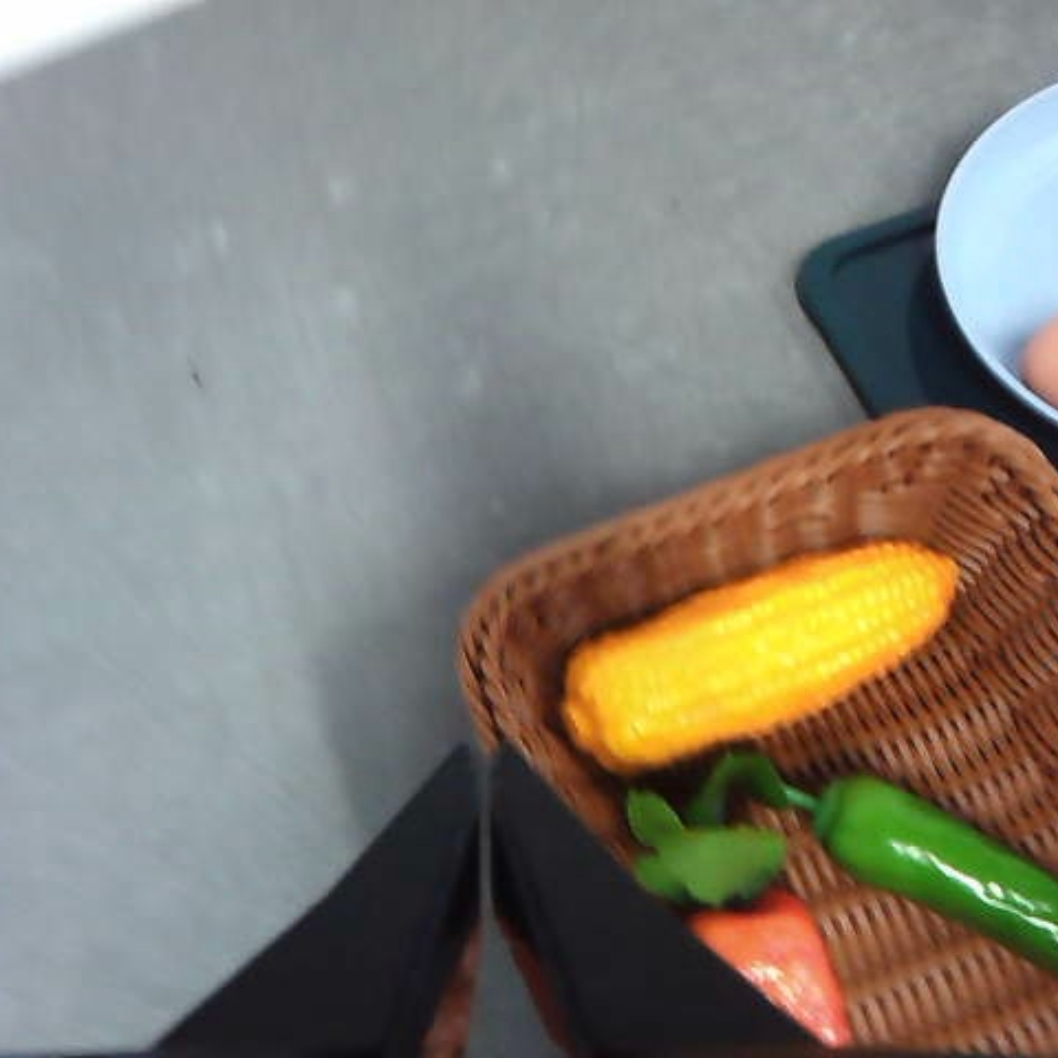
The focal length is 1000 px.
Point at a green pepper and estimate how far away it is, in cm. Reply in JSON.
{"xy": [902, 847], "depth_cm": 29.3}
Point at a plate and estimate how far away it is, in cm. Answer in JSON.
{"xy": [1054, 221], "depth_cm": 42.9}
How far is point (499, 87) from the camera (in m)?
0.531
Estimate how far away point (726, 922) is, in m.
0.284
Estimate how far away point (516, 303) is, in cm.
46.5
